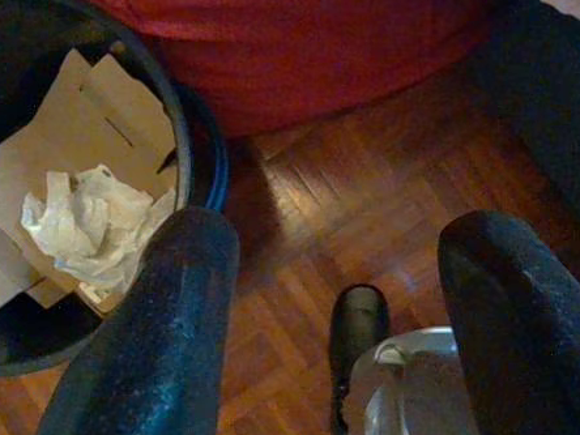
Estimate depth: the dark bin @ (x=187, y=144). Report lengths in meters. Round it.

I'd say 0.39 m.

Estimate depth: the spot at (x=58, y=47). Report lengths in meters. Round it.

I'd say 0.48 m.

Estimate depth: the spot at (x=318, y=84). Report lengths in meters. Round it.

I'd say 0.54 m.

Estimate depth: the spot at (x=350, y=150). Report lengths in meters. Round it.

I'd say 0.65 m.

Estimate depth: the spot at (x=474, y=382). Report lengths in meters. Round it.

I'd say 0.09 m.

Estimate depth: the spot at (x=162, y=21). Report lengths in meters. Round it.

I'd say 0.38 m.

